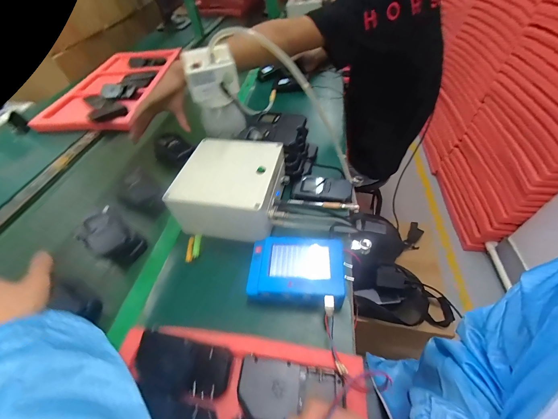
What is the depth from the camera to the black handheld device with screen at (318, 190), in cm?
50.0
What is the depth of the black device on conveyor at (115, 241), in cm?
44.0
